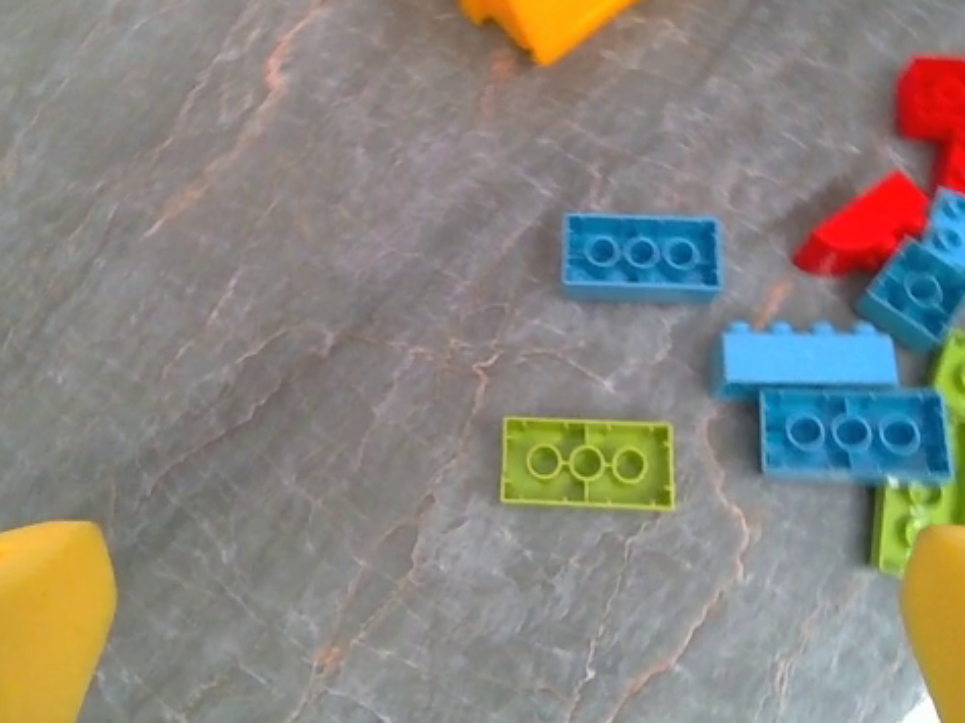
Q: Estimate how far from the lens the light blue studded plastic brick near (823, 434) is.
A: 0.295 metres
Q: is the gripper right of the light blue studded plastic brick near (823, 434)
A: no
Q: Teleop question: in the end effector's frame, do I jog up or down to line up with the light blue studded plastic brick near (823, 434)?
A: down
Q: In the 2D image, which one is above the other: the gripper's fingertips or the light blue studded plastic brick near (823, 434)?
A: the light blue studded plastic brick near (823, 434)
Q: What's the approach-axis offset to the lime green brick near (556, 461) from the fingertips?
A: 0.182 metres
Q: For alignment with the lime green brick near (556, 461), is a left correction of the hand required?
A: no
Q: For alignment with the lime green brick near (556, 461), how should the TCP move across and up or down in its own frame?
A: right: 0.020 metres and down: 0.135 metres
